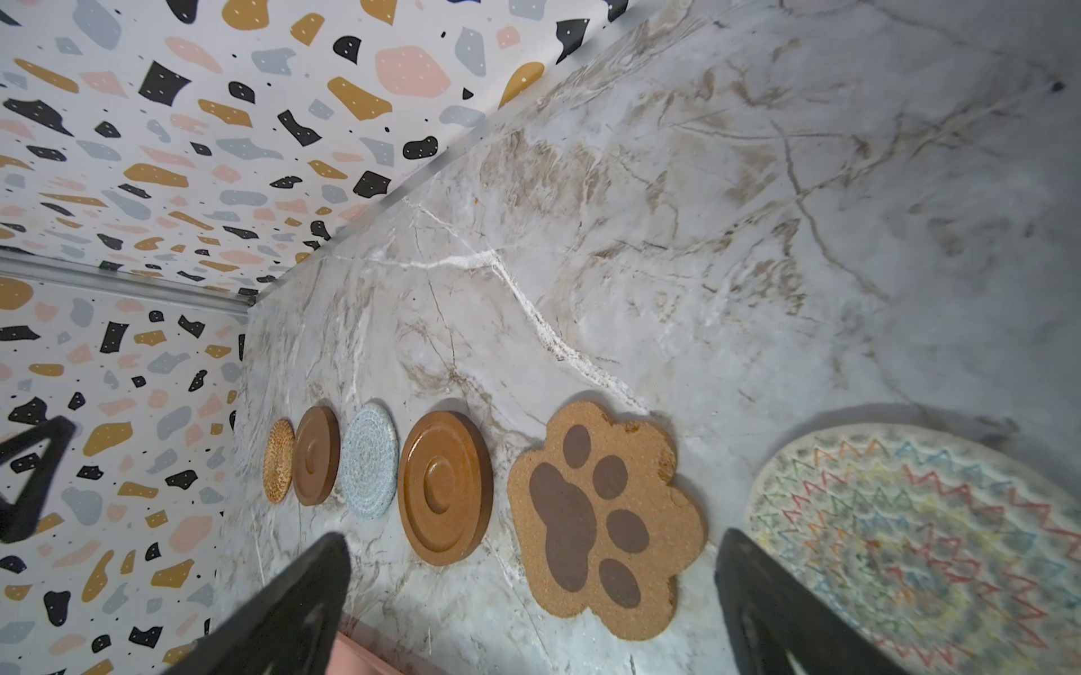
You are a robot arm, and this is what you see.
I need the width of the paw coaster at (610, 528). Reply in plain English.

The paw coaster at (610, 528) measures 121 mm across.

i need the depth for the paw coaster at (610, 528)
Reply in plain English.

Seen from the camera, the paw coaster at (610, 528) lies at a depth of 209 mm.

